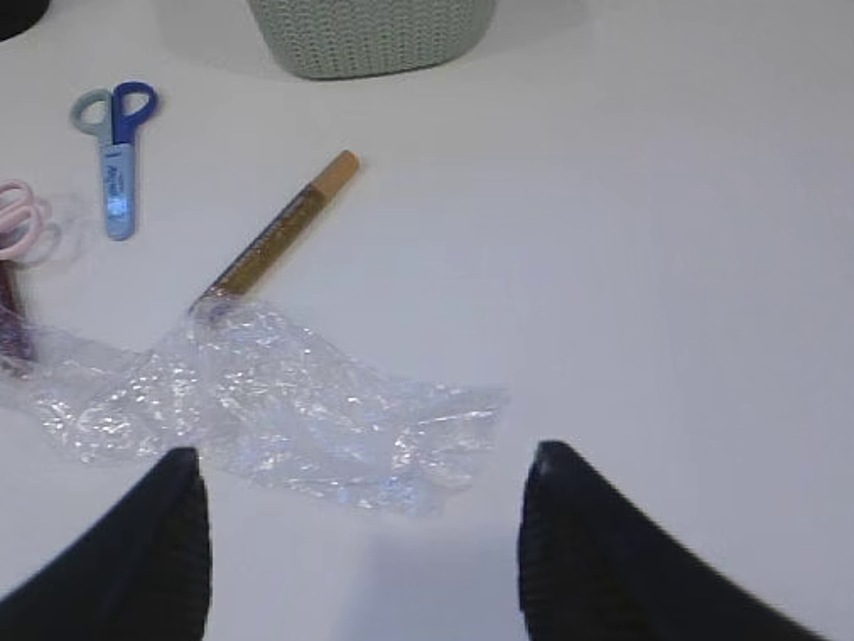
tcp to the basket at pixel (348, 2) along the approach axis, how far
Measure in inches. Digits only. 15.0
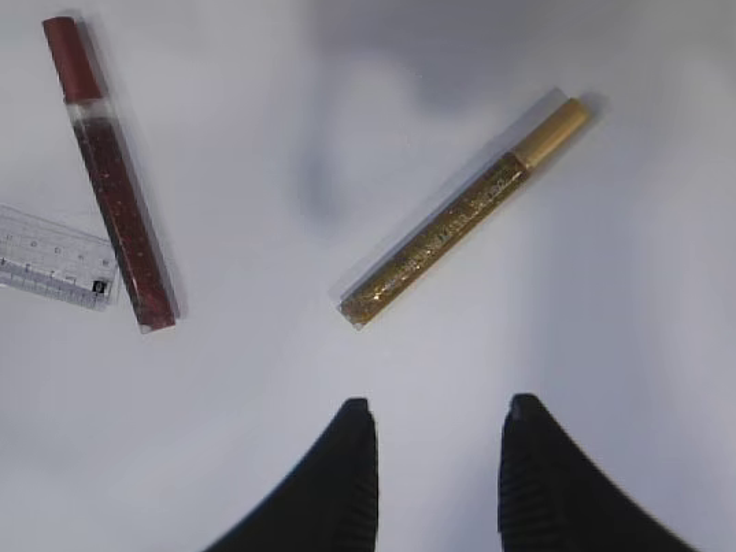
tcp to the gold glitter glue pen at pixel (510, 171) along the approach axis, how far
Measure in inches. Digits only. 6.5
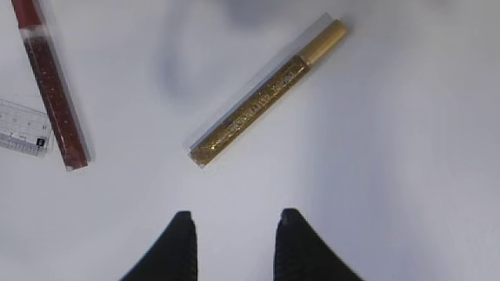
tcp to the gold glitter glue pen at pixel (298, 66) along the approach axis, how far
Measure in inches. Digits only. 6.4
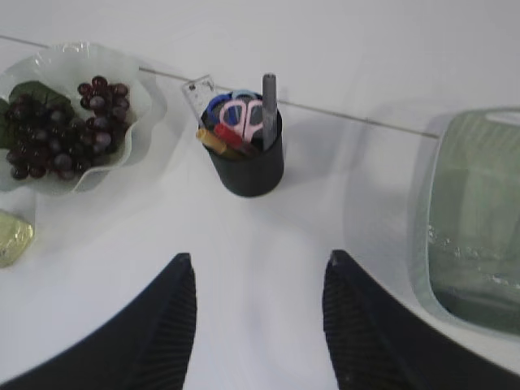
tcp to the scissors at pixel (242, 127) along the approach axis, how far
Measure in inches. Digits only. 11.2
